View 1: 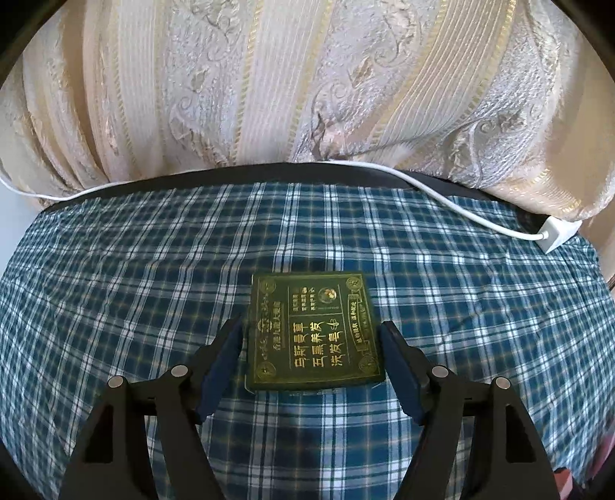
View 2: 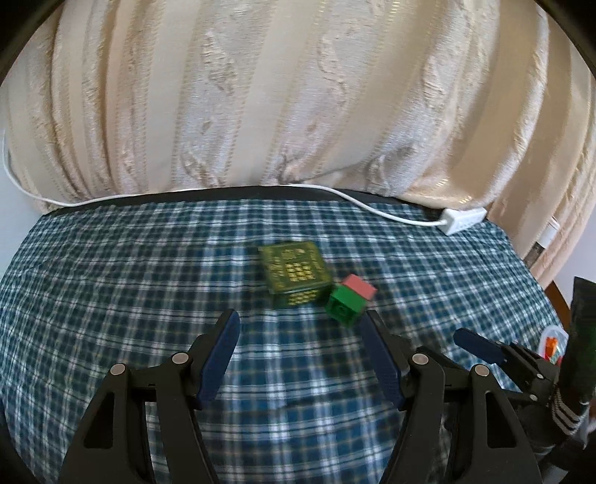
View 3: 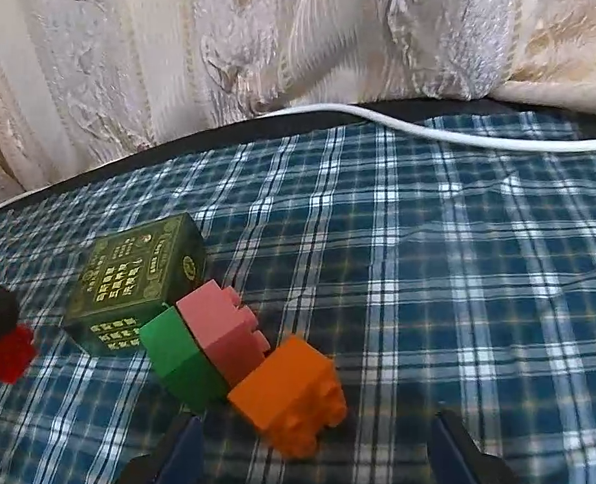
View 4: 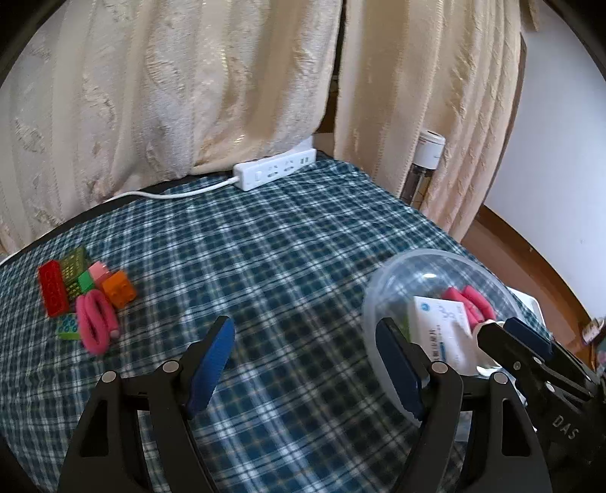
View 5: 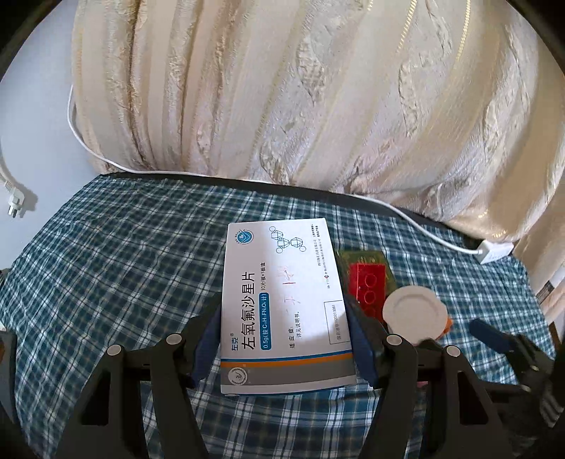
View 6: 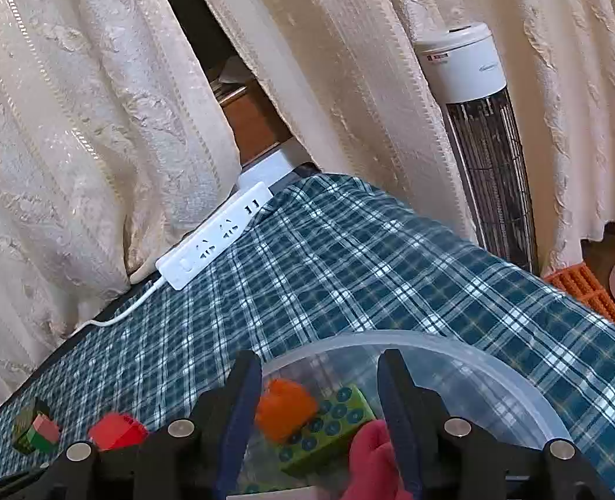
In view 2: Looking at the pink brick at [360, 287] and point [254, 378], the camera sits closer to point [254, 378].
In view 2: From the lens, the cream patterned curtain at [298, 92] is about 29 cm away.
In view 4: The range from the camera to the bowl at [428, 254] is 26 cm.
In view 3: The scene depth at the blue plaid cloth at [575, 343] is 13 cm.
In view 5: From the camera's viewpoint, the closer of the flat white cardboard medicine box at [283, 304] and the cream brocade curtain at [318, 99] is the flat white cardboard medicine box.
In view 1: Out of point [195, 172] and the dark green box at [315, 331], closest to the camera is the dark green box at [315, 331].
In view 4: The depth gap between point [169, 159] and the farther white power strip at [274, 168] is 8 cm.
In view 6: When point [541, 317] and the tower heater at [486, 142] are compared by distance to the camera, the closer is point [541, 317].
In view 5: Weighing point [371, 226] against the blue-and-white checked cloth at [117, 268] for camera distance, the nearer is the blue-and-white checked cloth at [117, 268].
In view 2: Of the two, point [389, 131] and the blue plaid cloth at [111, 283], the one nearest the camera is the blue plaid cloth at [111, 283].
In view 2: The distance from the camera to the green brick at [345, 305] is 21 cm.
